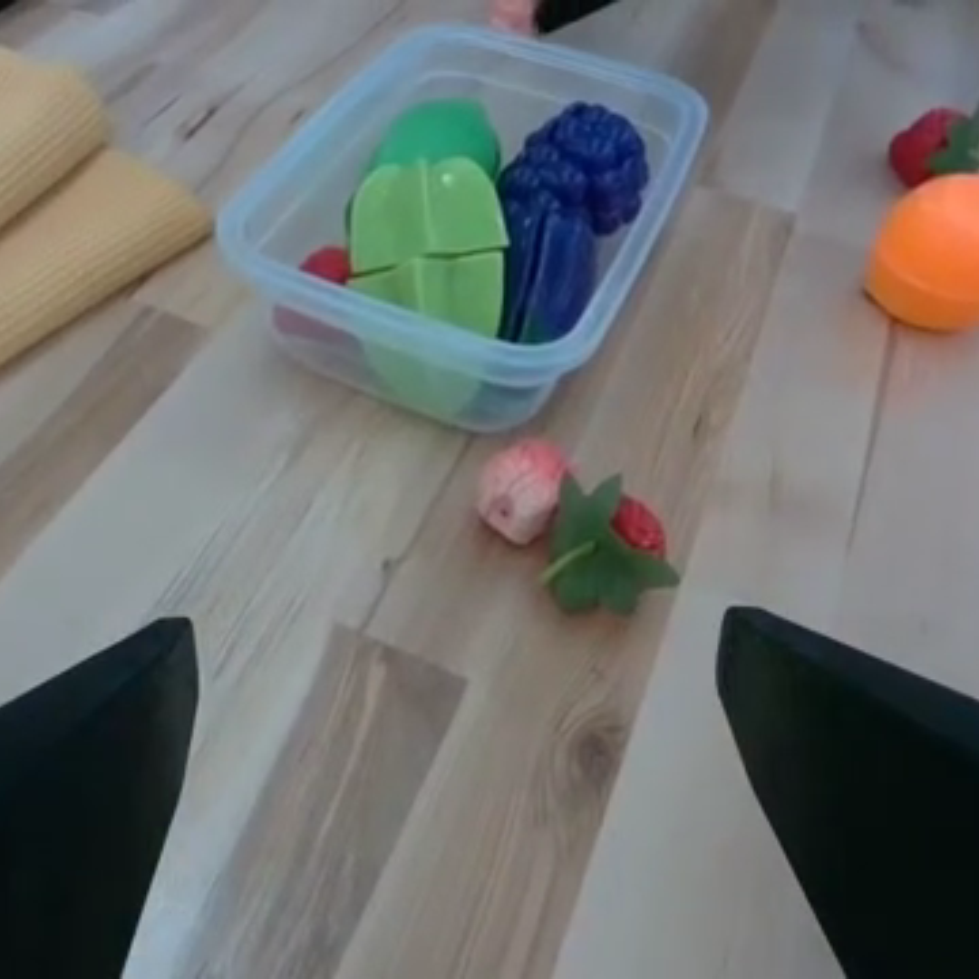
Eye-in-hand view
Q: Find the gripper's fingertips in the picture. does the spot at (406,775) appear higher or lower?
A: lower
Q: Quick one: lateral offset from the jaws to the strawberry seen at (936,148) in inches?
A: 8.9 right
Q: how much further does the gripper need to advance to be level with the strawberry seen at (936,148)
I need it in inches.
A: 11.8
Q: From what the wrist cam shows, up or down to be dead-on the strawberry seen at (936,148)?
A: up
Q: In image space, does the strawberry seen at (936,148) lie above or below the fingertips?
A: above
